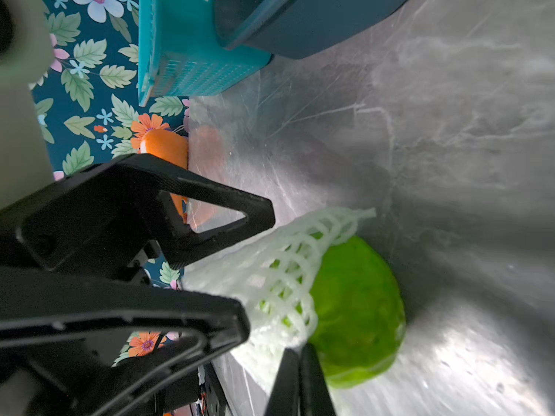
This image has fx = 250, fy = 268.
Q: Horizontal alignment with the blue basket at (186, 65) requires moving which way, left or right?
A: left
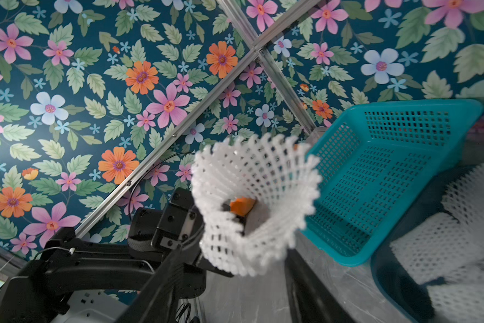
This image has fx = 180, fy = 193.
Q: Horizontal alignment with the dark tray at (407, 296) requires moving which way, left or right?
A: right
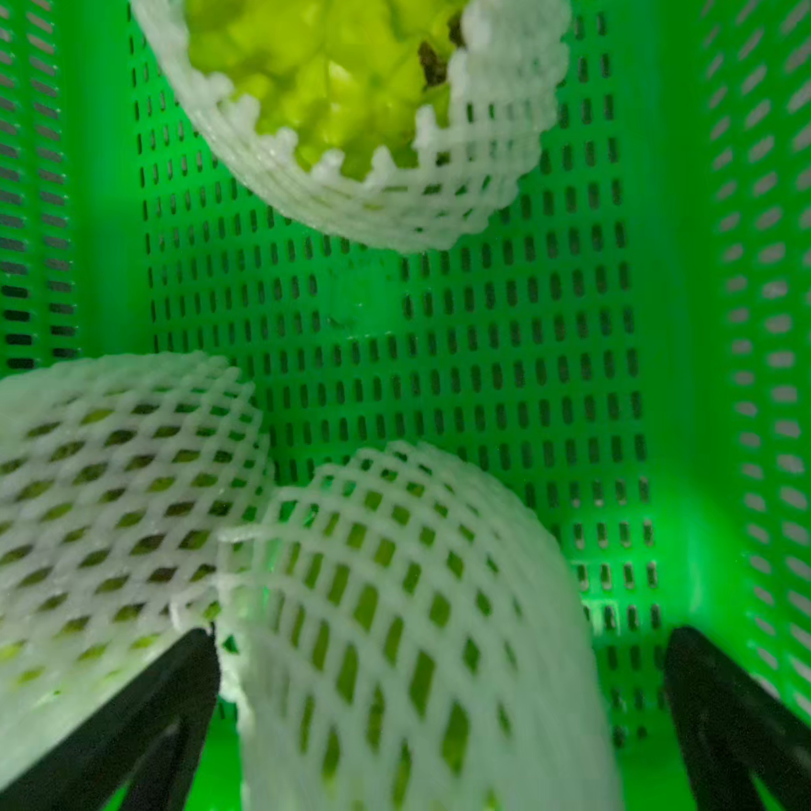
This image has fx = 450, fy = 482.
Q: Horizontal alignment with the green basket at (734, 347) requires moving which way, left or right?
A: right
